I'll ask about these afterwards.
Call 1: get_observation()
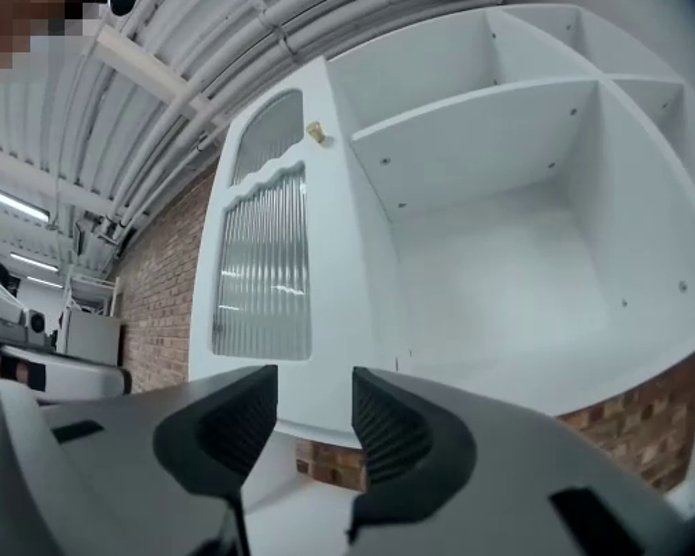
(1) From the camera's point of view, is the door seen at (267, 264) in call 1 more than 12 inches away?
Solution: No
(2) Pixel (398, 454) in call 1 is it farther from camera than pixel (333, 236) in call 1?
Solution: No
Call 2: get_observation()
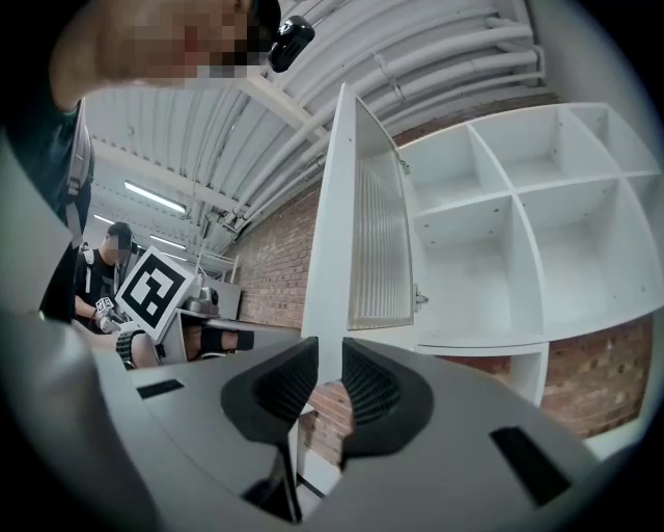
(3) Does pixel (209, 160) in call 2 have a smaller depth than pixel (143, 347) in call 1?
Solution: No
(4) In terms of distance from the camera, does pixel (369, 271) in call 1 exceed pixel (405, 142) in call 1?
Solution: No
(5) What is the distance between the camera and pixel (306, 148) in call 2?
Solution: Approximately 48.9 inches
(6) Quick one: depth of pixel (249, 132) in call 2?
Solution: Approximately 48.0 inches
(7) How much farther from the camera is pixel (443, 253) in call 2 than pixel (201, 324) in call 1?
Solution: 8.6 inches
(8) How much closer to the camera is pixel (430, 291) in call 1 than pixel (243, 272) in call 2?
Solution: 69.5 inches
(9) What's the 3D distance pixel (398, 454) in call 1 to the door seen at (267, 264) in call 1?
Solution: Approximately 8.9 inches
